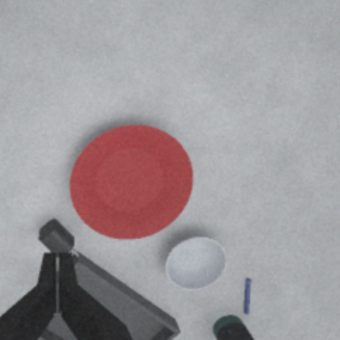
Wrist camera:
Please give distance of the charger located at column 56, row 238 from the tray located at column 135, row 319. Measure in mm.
195 millimetres.
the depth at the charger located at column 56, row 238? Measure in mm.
470 millimetres.
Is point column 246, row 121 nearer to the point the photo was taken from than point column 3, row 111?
No.
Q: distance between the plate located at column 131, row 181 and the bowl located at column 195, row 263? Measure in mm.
158 millimetres.
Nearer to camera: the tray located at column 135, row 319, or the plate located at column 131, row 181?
The plate.
